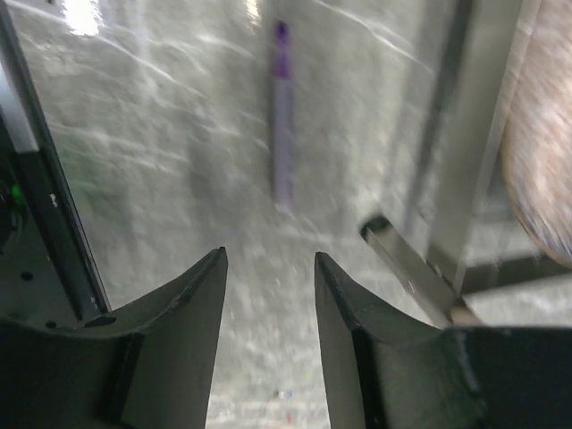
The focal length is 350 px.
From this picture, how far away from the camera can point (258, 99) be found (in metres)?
0.191

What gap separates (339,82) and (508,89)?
0.084 meters

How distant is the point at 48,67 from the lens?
0.158 metres

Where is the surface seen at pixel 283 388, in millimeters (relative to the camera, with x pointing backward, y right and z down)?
(-339, -1, 167)

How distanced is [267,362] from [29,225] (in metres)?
0.215

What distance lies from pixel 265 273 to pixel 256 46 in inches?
5.96

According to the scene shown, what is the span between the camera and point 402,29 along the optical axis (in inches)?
7.58

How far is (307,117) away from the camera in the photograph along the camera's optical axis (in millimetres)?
204

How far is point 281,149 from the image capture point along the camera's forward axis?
210 millimetres

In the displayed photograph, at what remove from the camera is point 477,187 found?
0.591ft

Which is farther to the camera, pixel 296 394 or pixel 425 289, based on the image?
pixel 296 394

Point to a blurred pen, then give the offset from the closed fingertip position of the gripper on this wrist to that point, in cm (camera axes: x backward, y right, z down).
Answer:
(282, 116), offset (-5.0, 0.5, -7.5)

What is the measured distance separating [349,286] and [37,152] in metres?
0.169

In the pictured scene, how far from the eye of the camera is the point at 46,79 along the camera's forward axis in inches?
6.33

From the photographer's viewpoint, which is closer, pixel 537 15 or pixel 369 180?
pixel 537 15

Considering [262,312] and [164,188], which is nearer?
[164,188]

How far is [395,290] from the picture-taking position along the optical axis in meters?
0.308

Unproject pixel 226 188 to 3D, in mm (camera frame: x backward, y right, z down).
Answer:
(-213, -35, -17)
